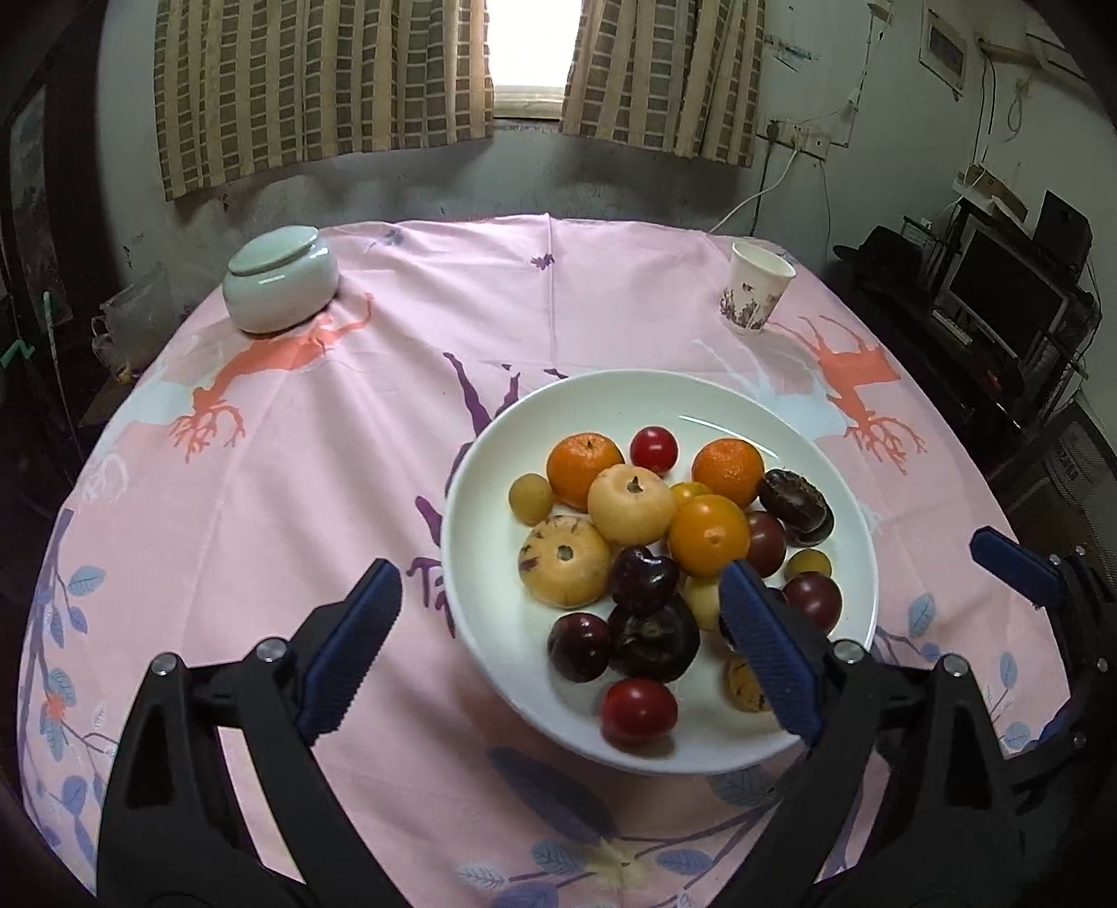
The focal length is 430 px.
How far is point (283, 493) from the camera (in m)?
0.242
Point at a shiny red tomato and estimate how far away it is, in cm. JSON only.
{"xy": [653, 449], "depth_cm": 25.7}
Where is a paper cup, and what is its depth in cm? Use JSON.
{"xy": [762, 275], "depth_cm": 36.0}
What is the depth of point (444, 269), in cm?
45.2
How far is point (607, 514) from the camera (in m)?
0.200
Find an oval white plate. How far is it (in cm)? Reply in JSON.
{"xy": [502, 626], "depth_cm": 19.1}
